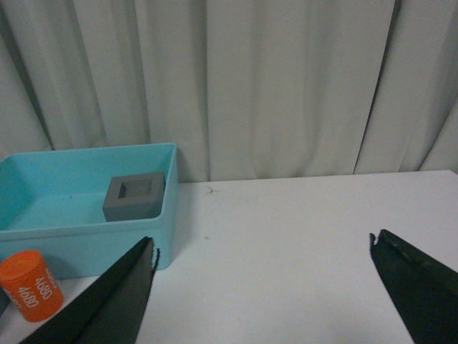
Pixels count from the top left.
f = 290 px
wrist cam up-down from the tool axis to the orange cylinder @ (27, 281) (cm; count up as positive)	-19.6
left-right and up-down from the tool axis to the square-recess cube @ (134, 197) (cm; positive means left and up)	(15.5, -17.8)
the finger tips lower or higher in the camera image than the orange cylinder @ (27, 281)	higher
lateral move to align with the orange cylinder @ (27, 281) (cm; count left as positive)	23.9
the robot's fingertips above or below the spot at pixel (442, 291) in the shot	above
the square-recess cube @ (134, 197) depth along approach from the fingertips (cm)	28.5
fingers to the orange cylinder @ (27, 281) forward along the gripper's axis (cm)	14.1
